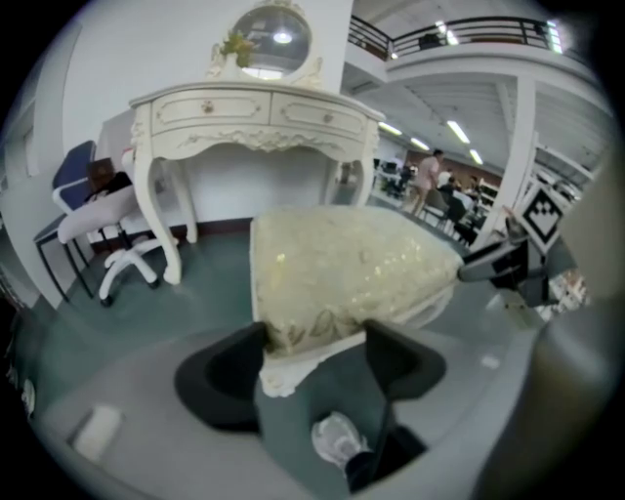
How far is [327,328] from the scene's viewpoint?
0.286 ft

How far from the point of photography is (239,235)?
91.9cm

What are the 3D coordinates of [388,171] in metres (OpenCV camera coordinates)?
(3.016, -3.276, 5.181)

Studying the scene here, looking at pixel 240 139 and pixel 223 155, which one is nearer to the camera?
pixel 240 139

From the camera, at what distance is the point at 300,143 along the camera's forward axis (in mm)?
454

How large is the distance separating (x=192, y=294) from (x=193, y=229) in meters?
0.459

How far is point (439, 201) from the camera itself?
1.831 meters

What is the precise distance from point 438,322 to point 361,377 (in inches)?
17.72

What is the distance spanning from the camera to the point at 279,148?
448mm

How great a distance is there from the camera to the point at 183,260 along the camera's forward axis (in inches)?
25.65

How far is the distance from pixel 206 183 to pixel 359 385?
1.205 meters

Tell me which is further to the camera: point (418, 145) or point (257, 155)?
point (418, 145)

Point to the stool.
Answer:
[342,263]

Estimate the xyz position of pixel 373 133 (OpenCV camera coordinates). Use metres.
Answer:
(0.261, -0.523, 0.517)

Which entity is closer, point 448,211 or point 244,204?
point 244,204

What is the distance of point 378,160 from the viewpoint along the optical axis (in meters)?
5.287

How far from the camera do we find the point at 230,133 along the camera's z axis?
1.156 ft

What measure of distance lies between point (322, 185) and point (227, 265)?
802mm
